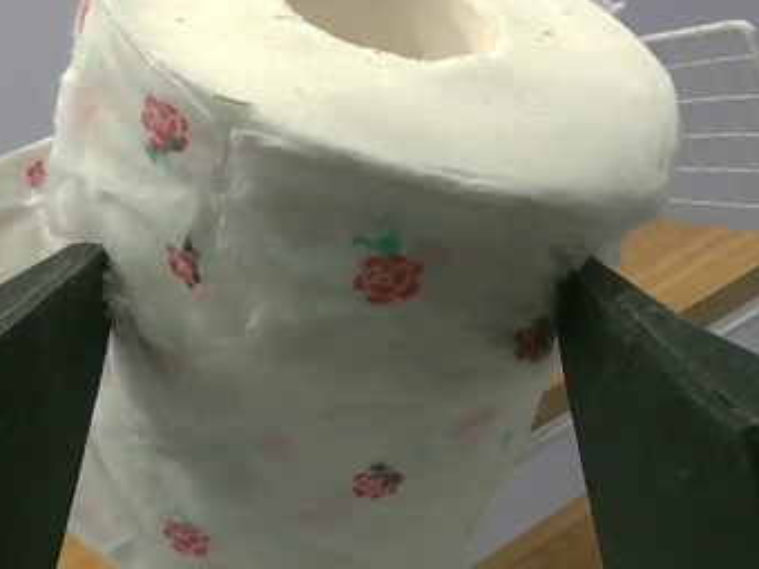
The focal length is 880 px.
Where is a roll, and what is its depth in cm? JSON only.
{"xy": [349, 134], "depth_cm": 11.2}
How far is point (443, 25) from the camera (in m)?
0.170
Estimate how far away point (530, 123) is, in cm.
13.0
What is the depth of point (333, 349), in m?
0.124
